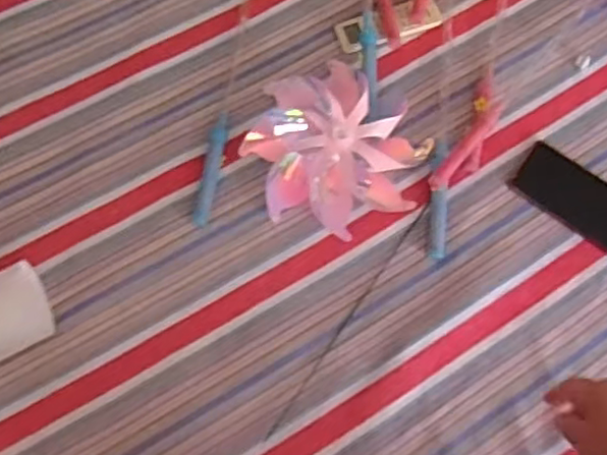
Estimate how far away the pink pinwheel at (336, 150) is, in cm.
79.7
